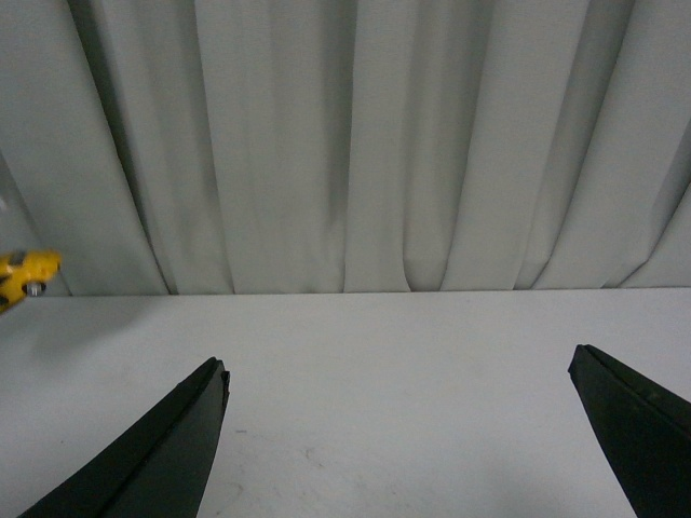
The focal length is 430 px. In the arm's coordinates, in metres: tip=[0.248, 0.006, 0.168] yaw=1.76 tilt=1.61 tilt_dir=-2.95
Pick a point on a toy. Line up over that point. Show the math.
Toy: pixel (24, 276)
Where the gripper would land: below the image
Gap right in the image ≈ -0.289 m
Gap up in the image ≈ 0.241 m
Image right, in the arm's axes = (cos(yaw), sin(yaw)) = (cos(1.76), sin(1.76)) = (-0.188, 0.982)
Image up, in the arm's axes = (-sin(yaw), cos(yaw)) = (-0.982, -0.188)
Move = gap right · image right + gap up · image up = -0.289 · (-0.188, 0.982) + 0.241 · (-0.982, -0.188) = (-0.182, -0.329) m
Goal = tip + move = (0.248, 0.006) + (-0.182, -0.329) = (0.066, -0.323) m
Distance to move = √((-0.182)² + (-0.329)²) = 0.376 m
Lined up before moving (within 0.02 m)? 0.376 ≥ 0.02, so no
